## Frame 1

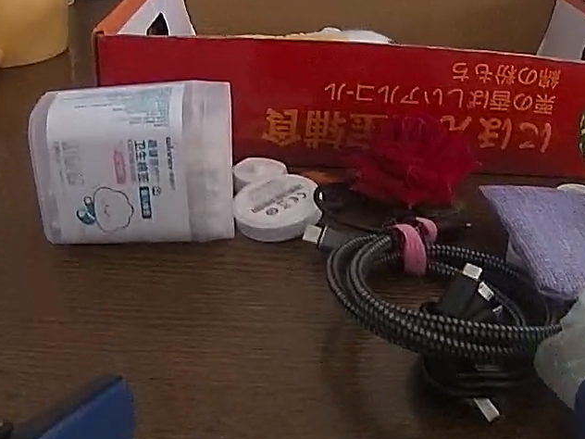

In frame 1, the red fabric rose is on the right.
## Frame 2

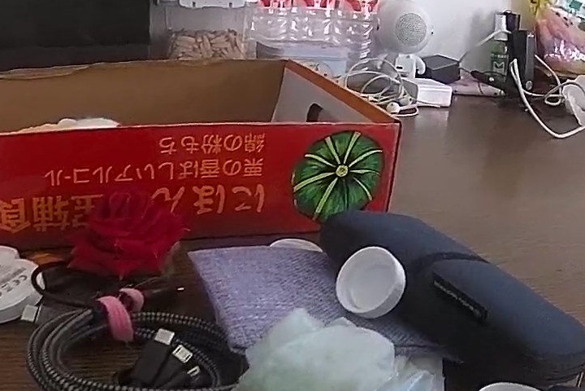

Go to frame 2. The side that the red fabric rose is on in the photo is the left.
